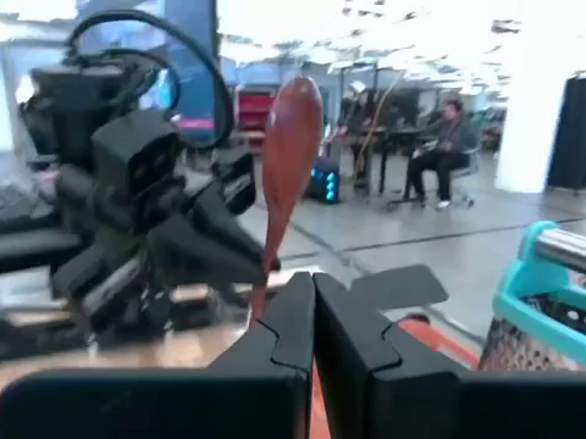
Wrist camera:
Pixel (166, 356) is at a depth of 55 cm.
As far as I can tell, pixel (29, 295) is 74 cm from the camera.
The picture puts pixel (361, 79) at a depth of 536 cm.
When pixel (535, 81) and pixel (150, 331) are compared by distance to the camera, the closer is pixel (150, 331).
